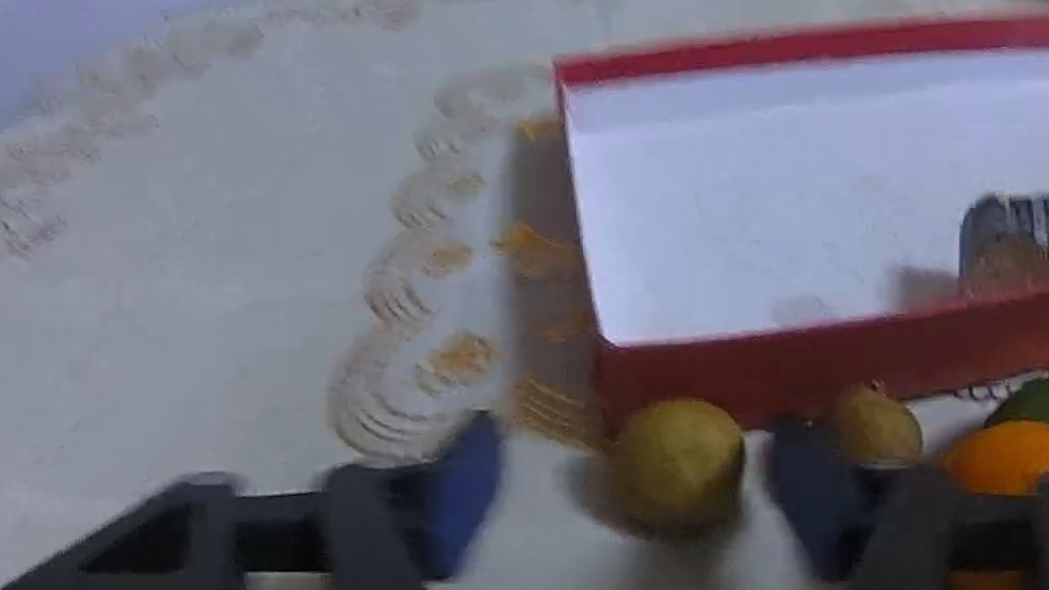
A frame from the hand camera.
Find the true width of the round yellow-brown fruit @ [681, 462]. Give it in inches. 1.2 in.
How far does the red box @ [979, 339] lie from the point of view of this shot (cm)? 18.6 cm.
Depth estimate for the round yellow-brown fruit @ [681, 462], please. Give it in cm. 16.3 cm.
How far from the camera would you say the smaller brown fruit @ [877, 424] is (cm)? 16.6 cm.
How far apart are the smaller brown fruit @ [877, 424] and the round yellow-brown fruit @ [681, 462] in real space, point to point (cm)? 4.4 cm.
